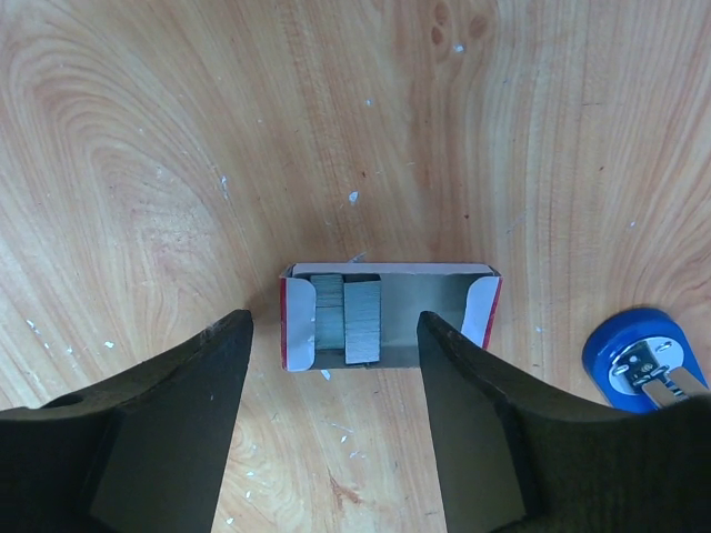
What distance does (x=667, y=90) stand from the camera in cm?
12.8

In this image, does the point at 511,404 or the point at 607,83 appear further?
the point at 607,83

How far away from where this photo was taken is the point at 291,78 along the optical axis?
12.0 cm

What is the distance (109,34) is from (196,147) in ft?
0.113

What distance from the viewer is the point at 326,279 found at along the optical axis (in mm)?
139

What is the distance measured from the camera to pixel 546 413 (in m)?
0.062

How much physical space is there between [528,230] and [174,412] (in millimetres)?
119

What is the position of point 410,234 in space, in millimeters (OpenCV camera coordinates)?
(19, -10, 143)

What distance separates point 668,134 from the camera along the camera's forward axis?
5.27 inches

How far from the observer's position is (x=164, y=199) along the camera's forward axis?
0.435 feet

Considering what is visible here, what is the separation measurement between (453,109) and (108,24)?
0.096m

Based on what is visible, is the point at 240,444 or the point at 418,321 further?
the point at 240,444

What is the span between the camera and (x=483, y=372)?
9.0cm

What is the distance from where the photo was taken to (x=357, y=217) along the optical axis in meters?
0.139

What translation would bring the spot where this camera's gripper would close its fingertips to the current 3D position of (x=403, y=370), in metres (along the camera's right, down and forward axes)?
(0.027, 0.022, 0.021)

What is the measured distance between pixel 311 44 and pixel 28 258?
0.112 metres

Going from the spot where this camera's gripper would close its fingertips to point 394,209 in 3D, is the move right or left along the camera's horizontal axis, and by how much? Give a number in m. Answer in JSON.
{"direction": "right", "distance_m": 0.020}

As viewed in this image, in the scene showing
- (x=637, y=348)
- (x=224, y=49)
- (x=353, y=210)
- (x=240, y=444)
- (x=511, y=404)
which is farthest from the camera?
(x=240, y=444)

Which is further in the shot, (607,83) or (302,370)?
(302,370)

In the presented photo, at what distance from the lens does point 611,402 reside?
174 millimetres

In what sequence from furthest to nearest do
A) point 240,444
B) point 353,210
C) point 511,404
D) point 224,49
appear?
point 240,444
point 353,210
point 224,49
point 511,404

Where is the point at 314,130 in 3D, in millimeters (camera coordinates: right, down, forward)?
(-11, -39, 126)

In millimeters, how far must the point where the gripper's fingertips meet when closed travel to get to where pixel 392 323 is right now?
20

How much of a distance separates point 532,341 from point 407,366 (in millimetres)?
52

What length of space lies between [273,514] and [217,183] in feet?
0.530

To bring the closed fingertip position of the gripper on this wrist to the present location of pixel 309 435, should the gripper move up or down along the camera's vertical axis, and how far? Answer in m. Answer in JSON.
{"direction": "down", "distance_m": 0.053}

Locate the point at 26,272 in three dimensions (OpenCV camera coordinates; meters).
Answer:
(-0.107, 0.003, 0.140)
